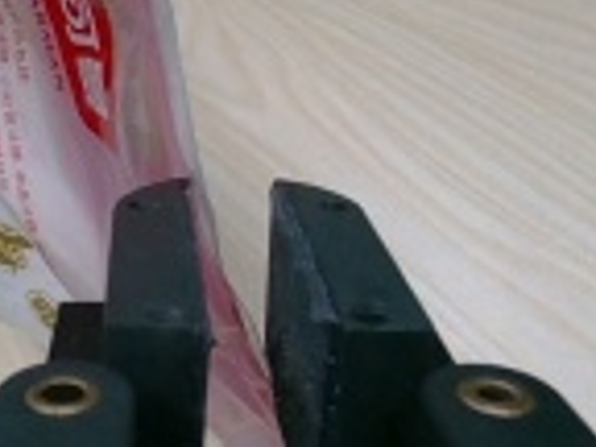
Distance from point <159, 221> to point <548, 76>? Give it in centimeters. About 31.8cm, straight-line.
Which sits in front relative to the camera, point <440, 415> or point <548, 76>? That would be point <440, 415>.
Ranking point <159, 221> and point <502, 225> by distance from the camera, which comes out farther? Point <502, 225> is the farther one.
